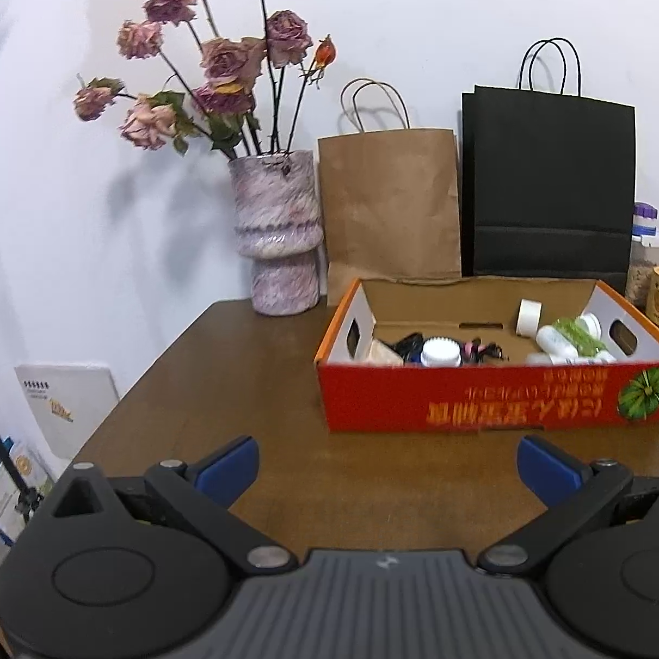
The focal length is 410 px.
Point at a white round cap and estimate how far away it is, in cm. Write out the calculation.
Location: (438, 351)
Edge pixels: (422, 352), (460, 352)
Apparent span = 460 - 422 = 38 px
Actual span: about 3.9 cm
Distance from the camera = focal length * actual span / apparent span = 410 * 3.9 / 38 = 42.1 cm
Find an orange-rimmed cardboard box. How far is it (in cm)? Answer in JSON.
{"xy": [510, 393], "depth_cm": 31.7}
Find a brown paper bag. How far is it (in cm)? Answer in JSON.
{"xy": [389, 184], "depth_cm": 56.6}
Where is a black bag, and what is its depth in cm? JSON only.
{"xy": [547, 162], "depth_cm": 49.9}
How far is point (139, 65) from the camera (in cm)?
50.9
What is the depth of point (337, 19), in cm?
49.8
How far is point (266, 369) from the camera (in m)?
0.456
